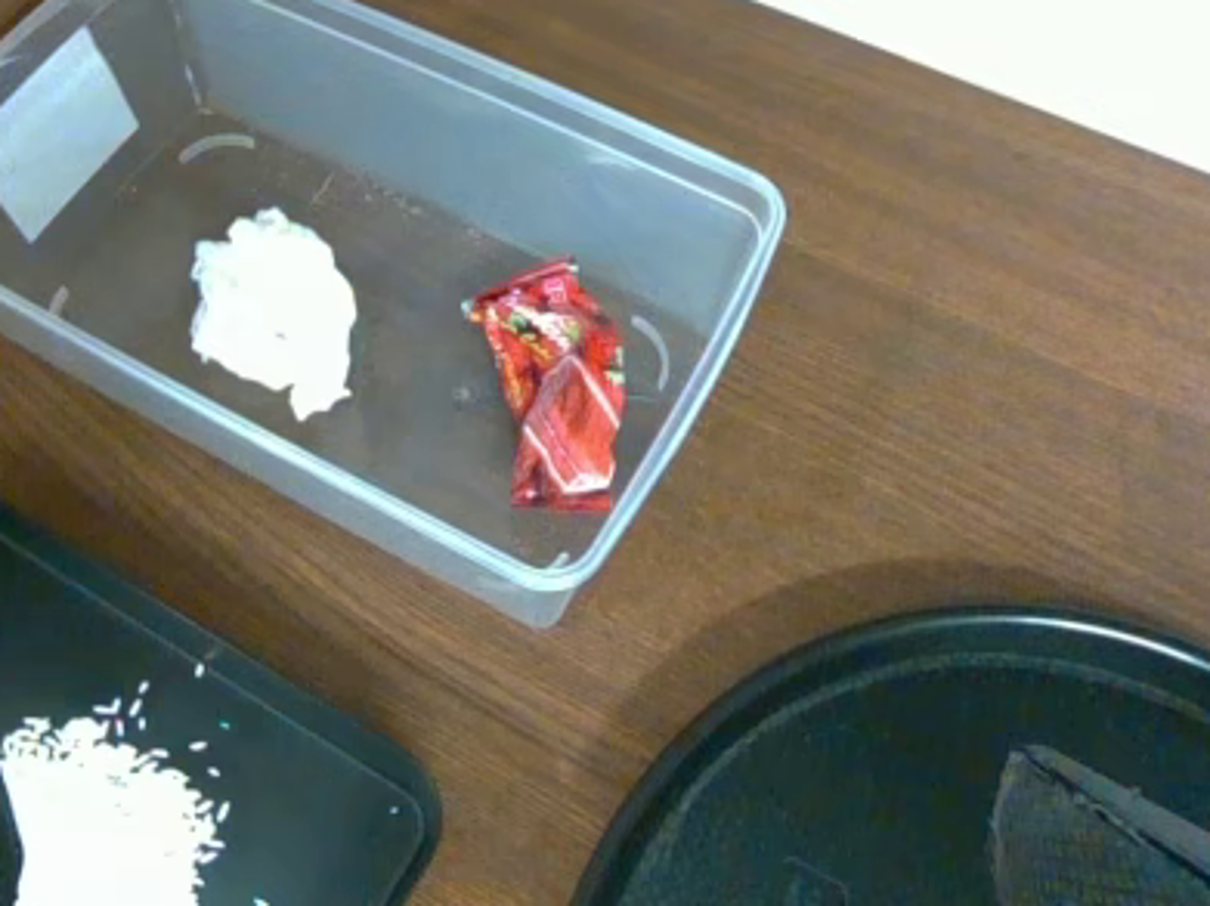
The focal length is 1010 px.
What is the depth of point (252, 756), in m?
0.380
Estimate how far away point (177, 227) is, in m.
0.488
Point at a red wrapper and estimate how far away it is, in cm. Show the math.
Location: (549, 329)
Endpoints: (510, 402), (621, 374)
Apparent size = sqrt((621 - 510)^2 + (402 - 374)^2) = 114 px
Real size ≈ 5.0 cm
Distance from the camera = focal length * real size / apparent size = 1010 * 5.0 / 114 = 44.3 cm
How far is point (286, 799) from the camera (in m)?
0.374
